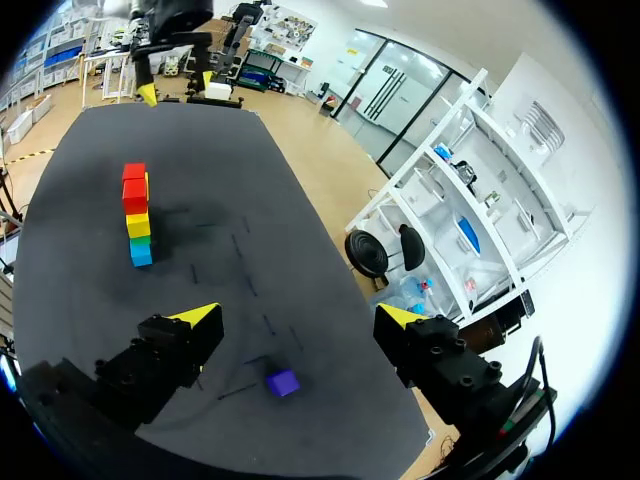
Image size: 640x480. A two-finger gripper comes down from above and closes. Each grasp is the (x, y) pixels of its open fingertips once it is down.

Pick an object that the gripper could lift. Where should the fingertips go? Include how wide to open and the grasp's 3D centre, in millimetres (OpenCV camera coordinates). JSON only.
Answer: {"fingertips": [[264, 398], [290, 366]], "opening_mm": 63, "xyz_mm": [-39, 202, 234]}

